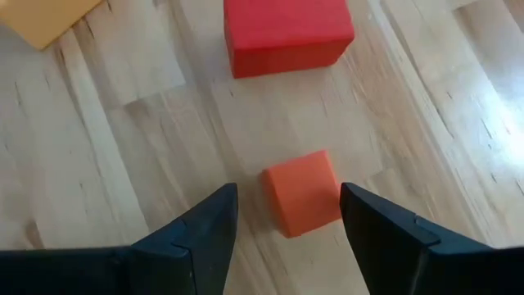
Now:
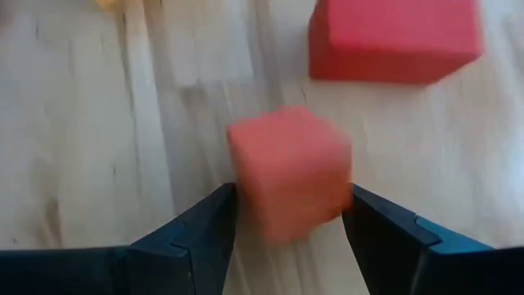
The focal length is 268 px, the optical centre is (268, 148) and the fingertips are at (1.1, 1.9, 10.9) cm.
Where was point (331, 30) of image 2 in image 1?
[234, 37]
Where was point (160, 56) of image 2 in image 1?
[101, 83]
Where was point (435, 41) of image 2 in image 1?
[320, 30]
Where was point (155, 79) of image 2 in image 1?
[101, 103]
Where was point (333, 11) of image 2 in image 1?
[233, 20]
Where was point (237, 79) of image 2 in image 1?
[173, 89]
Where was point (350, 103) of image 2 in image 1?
[272, 93]
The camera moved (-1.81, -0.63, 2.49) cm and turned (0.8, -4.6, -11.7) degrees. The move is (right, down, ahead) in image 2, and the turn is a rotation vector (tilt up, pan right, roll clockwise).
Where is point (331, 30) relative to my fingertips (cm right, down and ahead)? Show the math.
Same point in image 1: (234, 37)
Lens distortion: small
With the camera's turn undone = (234, 37) rotated by (-0.8, 4.6, 11.7) degrees = (278, 39)
Disparity in x = 278 - 331 = -53 px
Pixels from centre = 278 - 268 = 10 px
Depth = (focal length × move right - pixels from centre × move ahead) / disparity = (268 × (-1.81) - 10 × 2.49) / (-53) = (-485.08 - 24.9) / (-53) = -509.98 / (-53) = 9.6 cm
Right of the camera = (x - centre x) × depth / focal length = (331 - 268) × 9.6 / 268 = 2.3 cm
Down from the camera = (y - centre y) × depth / focal length = (30 - 148) × 9.6 / 268 = -4.2 cm
From the fingertips = (right, down, depth) - fingertips = (2.3, -4.2, 9.6) - (1.1, 1.9, 10.9) = (1.2, -6.1, -1.3) cm
Between the fingers? no
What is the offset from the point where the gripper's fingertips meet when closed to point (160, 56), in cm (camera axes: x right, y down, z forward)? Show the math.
Same point in image 1: (101, 83)
Lens distortion: small
With the camera's turn undone = (101, 83) rotated by (-0.8, 4.6, 11.7) degrees = (145, 61)
Disparity in x = 145 - 160 = -15 px
Pixels from centre = 145 - 268 = -123 px
Depth = (focal length × move right - pixels from centre × move ahead) / disparity = (268 × (-1.81) - (-123) × 2.49) / (-15) = (-485.08 - (-306.27)) / (-15) = -178.81 / (-15) = 11.9 cm
Right of the camera = (x - centre x) × depth / focal length = (160 - 268) × 11.9 / 268 = -4.8 cm
Down from the camera = (y - centre y) × depth / focal length = (56 - 148) × 11.9 / 268 = -4.1 cm
From the fingertips = (right, down, depth) - fingertips = (-4.8, -4.1, 11.9) - (1.1, 1.9, 10.9) = (-5.9, -6.0, 1.0) cm
Between the fingers? no
